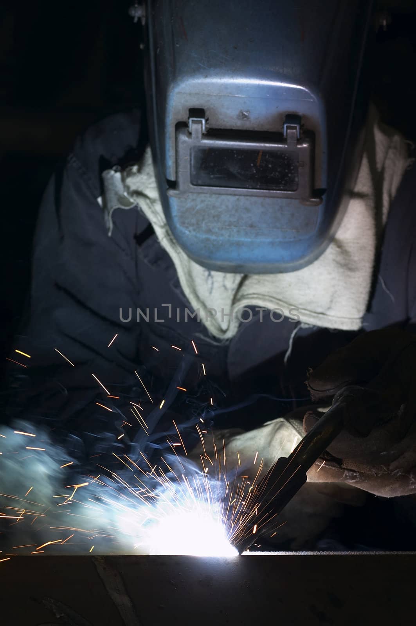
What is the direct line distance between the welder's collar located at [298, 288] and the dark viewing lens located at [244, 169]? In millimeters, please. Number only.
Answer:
200
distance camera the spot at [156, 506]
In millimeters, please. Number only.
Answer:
779
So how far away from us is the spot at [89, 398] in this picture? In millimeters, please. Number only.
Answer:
864
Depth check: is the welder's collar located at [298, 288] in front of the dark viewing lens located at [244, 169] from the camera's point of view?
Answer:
no
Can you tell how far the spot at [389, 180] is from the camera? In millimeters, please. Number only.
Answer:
858
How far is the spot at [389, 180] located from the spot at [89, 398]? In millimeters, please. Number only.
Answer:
419
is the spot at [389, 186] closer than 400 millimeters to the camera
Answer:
no
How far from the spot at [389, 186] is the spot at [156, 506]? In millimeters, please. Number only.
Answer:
434
